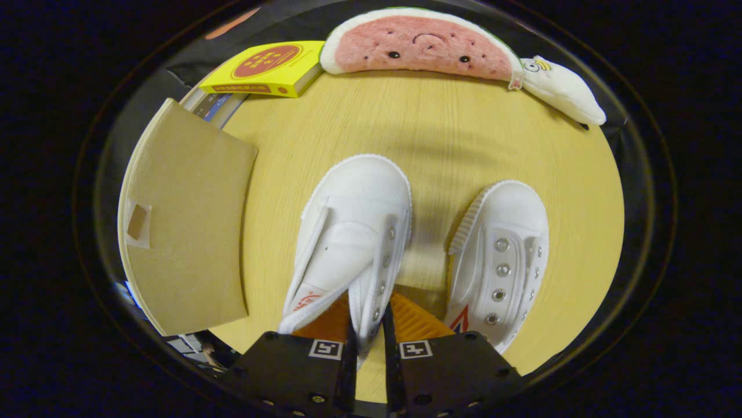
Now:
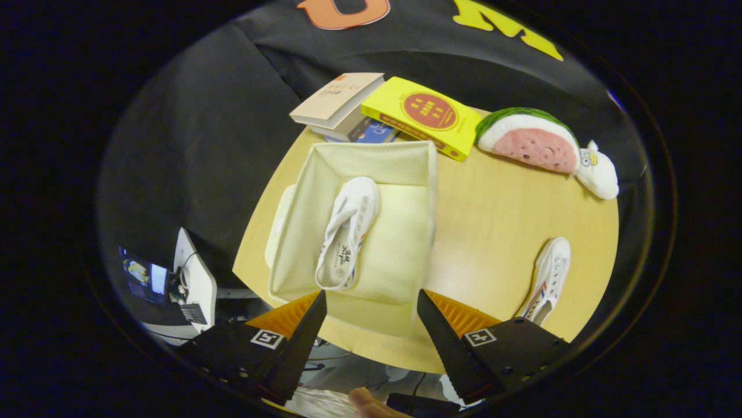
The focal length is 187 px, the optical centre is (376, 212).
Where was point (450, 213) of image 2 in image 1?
[263, 171]
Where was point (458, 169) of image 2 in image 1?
[292, 108]
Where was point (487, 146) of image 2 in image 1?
[329, 65]
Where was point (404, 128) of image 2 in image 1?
[230, 88]
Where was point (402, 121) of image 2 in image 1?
[227, 84]
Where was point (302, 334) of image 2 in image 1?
on the gripper
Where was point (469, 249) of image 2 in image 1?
[283, 226]
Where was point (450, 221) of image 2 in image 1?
[260, 184]
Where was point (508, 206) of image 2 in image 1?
[365, 136]
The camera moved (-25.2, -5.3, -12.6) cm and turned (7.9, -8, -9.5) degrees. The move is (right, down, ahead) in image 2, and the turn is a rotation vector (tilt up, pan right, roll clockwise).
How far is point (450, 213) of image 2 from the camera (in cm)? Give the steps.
Match in image 1: (263, 171)
Lens distortion: too large to triangulate
Estimated depth: about 35.2 cm
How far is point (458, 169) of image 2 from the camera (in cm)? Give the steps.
Match in image 1: (292, 108)
Lens distortion: too large to triangulate
Estimated depth: about 38.2 cm
